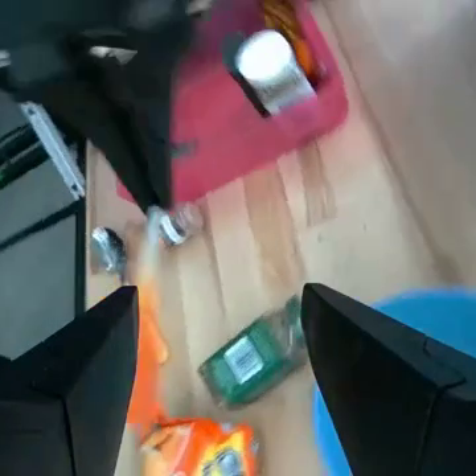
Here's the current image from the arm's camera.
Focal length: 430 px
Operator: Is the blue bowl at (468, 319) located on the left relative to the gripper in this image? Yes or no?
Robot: No
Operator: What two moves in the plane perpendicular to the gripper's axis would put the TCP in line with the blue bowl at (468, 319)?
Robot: Right by 0.164 m, down by 0.087 m
